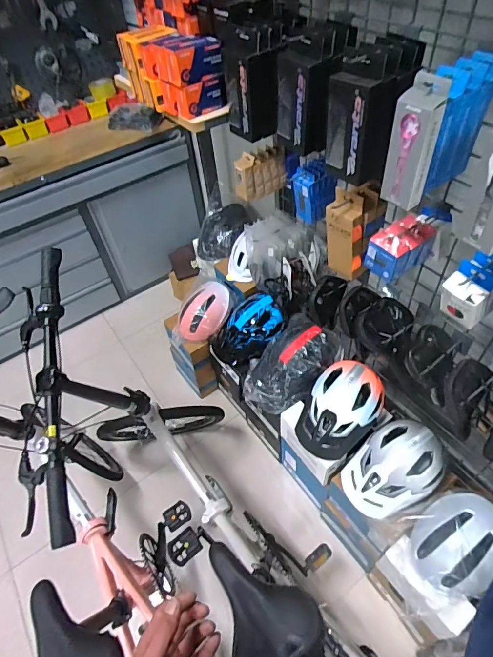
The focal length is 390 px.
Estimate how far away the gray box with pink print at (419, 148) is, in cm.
66.2
